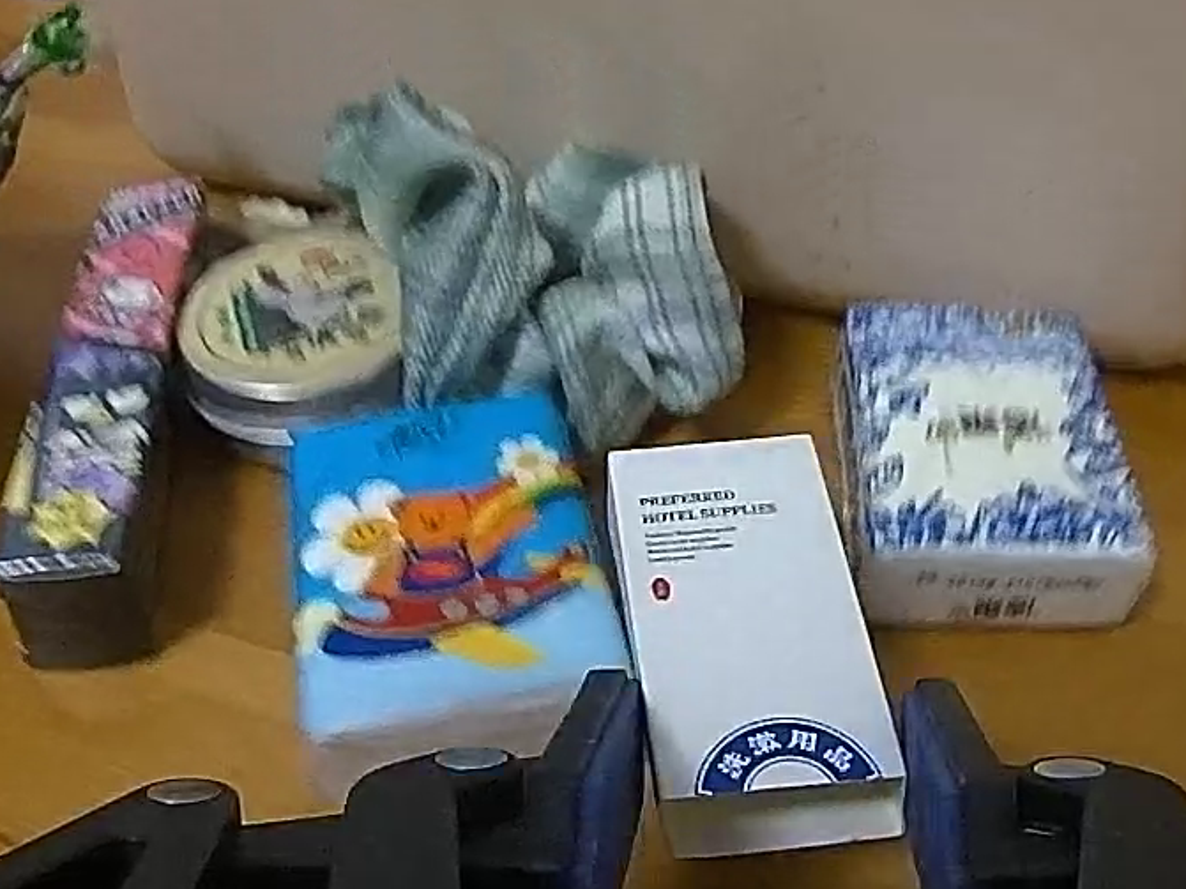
If the wrist camera were aimed at the blue-patterned pack at (987, 476), which way should it pan to aim at the blue tissue pack at (456, 612), left or right? -> left
Compared with the blue-patterned pack at (987, 476), which side edge of the frame is the blue tissue pack at (456, 612) closer to, right or left? -> left
Facing the same way as the lens, would the white box at (771, 723) be off to your left or right? -> right
After flipping this image so left swaps with right, is the white box at (771, 723) on the left or right? -> left
Which is safer from a crop that removes the top part of the photo, the blue tissue pack at (456, 612) or the blue-patterned pack at (987, 476)? -> the blue tissue pack
